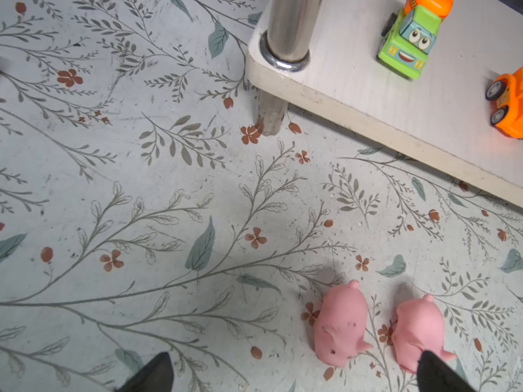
Query: Can I get the width of the pig located at (344, 312)? In mm, please. Digits only.
Result: 33
